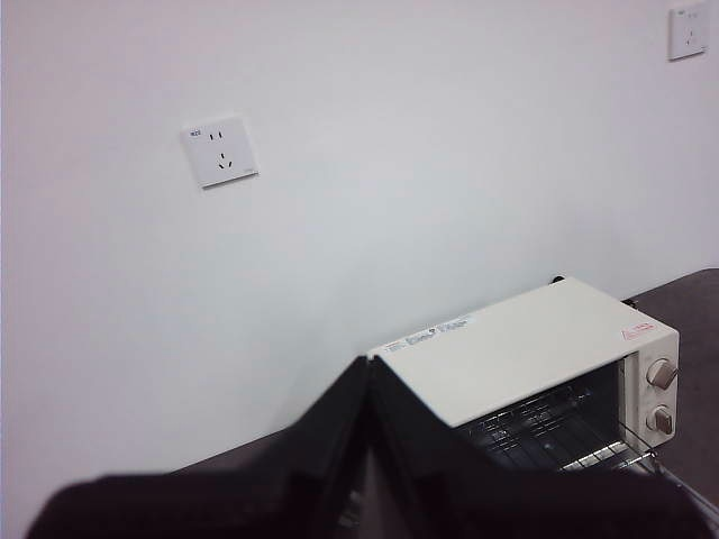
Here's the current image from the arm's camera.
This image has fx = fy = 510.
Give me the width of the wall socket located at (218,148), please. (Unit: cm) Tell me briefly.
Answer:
8.6 centimetres wide.
